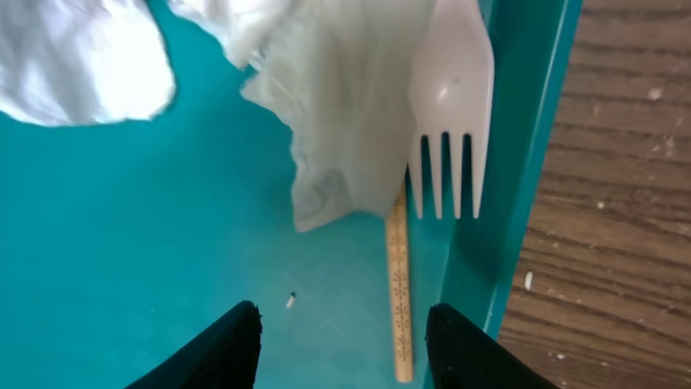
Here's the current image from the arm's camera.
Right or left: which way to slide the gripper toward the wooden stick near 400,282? Pretty sure it's right.
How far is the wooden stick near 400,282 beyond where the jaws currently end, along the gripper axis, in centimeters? Close to 2.7 cm.
